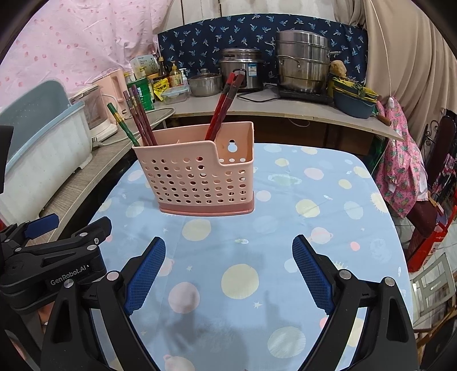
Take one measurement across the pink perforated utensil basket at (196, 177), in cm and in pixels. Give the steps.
Actual size ≈ 15.9 cm
Edges: (192, 125), (197, 216)
Apparent size = √((197 − 192)² + (216 − 125)²) = 91 px
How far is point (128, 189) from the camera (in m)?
0.391
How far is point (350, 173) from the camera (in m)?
0.367
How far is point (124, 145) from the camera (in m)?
0.446
